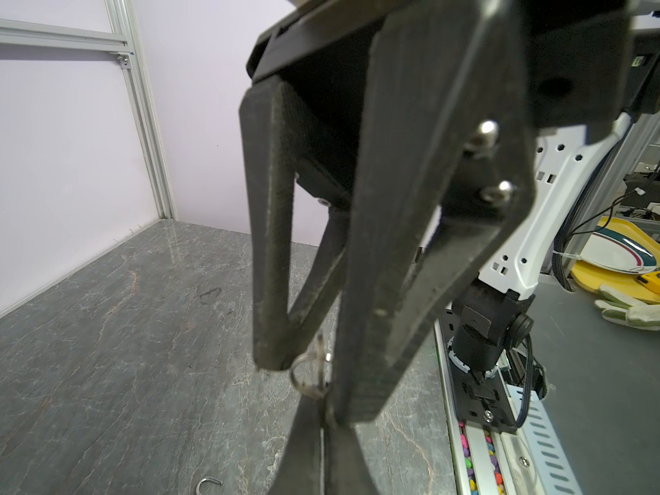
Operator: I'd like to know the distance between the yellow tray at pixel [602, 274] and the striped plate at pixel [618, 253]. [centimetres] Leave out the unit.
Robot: 12.0
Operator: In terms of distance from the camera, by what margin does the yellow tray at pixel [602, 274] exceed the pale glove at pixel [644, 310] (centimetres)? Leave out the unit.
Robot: 13.4
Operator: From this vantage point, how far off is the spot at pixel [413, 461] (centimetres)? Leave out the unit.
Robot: 32.5
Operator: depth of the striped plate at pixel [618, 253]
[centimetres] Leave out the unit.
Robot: 70.3
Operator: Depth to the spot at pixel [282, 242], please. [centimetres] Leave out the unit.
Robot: 7.5
